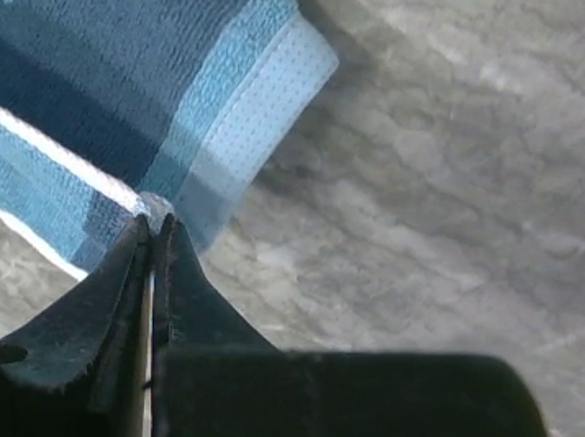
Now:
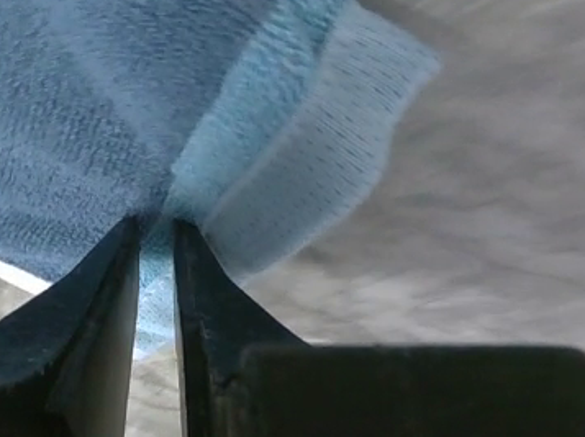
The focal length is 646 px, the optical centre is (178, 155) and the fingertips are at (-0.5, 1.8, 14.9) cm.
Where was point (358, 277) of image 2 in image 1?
[259, 243]
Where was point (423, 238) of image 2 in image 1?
[302, 207]
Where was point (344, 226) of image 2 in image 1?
[251, 193]
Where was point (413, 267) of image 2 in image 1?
[295, 236]
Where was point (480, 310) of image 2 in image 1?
[346, 282]
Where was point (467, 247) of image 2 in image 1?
[331, 218]
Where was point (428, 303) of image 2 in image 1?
[307, 273]
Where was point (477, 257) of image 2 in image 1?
[338, 228]
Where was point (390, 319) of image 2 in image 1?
[282, 289]
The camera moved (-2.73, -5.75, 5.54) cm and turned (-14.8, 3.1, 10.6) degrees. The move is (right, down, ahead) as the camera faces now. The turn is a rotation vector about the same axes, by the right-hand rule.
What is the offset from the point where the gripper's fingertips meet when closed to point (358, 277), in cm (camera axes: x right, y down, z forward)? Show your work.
Same point in image 1: (259, 243)
Lens distortion: small
Without the rotation = (259, 243) rotated by (14.8, -3.1, -10.6) degrees = (223, 63)
Disparity in y = 63 − 277 = -214 px
Pixels from centre = 63 − 155 = -92 px
Depth = (focal length × move down − pixels from centre × move ahead) / disparity = (646 × (-5.75) − (-92) × 5.54) / (-214) = (-3714.5 − (-509.68)) / (-214) = -3204.82 / (-214) = 15.0 cm
Right of the camera = (x − centre x) × depth / focal length = (358 − 178) × 15.0 / 646 = 4.2 cm
Down from the camera = (y − centre y) × depth / focal length = (277 − 155) × 15.0 / 646 = 2.8 cm
Offset = (right, down, depth) − fingertips = (4.2, 2.8, 15.0) − (-0.5, 1.8, 14.9) = (4.7, 1.0, 0.1) cm
Between the fingers? maybe
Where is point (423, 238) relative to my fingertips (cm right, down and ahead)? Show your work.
Same point in image 1: (302, 207)
Lens distortion: small
Without the rotation = (302, 207) rotated by (14.8, -3.1, -10.6) degrees = (260, 19)
Disparity in y = 19 − 238 = -219 px
Pixels from centre = 19 − 155 = -136 px
Depth = (focal length × move down − pixels from centre × move ahead) / disparity = (646 × (-5.75) − (-136) × 5.54) / (-219) = (-3714.5 − (-753.44)) / (-219) = -2961.06 / (-219) = 13.5 cm
Right of the camera = (x − centre x) × depth / focal length = (423 − 178) × 13.5 / 646 = 5.1 cm
Down from the camera = (y − centre y) × depth / focal length = (238 − 155) × 13.5 / 646 = 1.7 cm
Offset = (right, down, depth) − fingertips = (5.1, 1.7, 13.5) − (-0.5, 1.8, 14.9) = (5.6, -0.1, -1.4) cm
Between the fingers? no
